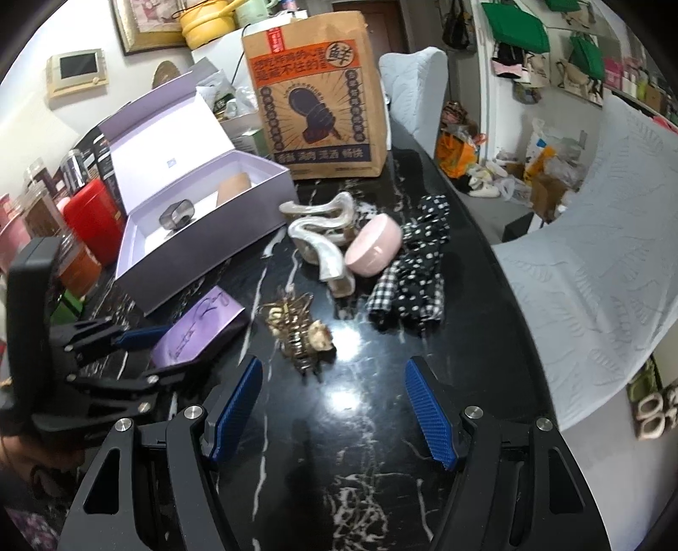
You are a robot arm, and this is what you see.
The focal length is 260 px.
Point <310, 121> is how far from the camera in m?
The depth is 0.285 m.

Compare point <466, 165> with point <255, 224>: which one is closer to the camera?
Point <255, 224> is nearer.

please estimate depth for point <114, 315>
Use m.
Roughly 0.254 m.

Guess how far point <149, 182> is from the lens. Use m.
Approximately 0.343 m.

Can you tell how far point <409, 441> is from the camera in m?
Approximately 0.125 m.

How far away from the viewer does point <518, 198> sit in m?
About 1.373 m from the camera.

Point <310, 121> and point <255, 224>: distance in m?
I get 0.156 m.

